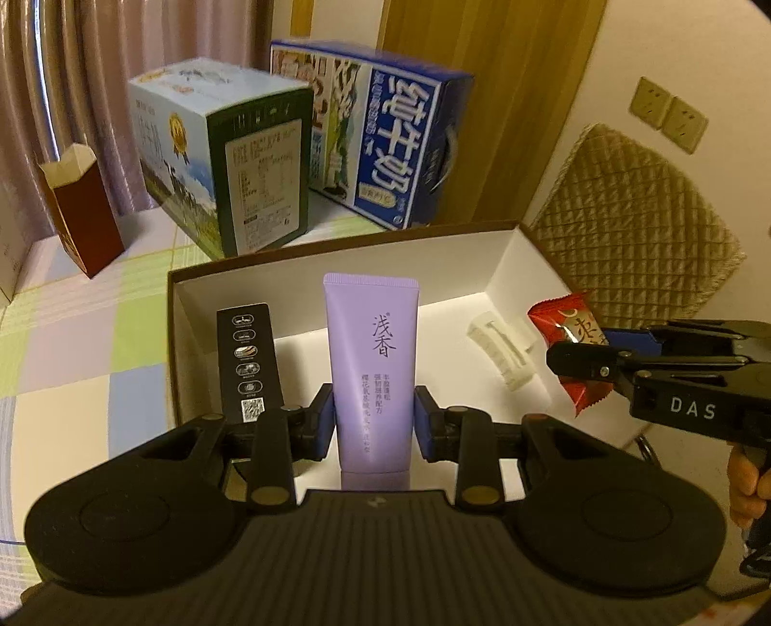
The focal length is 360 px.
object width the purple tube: 33 mm.
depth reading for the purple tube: 150 mm.
